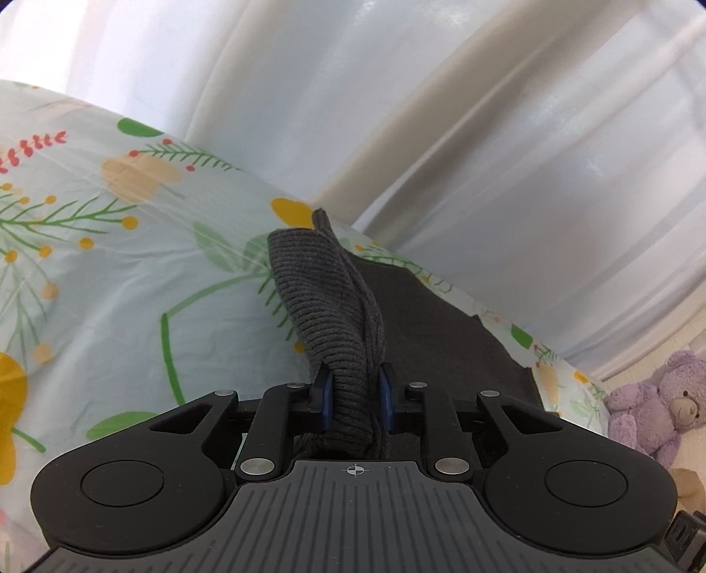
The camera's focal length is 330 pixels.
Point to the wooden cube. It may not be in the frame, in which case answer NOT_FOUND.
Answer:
NOT_FOUND
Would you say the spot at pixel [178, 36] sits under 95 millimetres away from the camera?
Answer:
No.
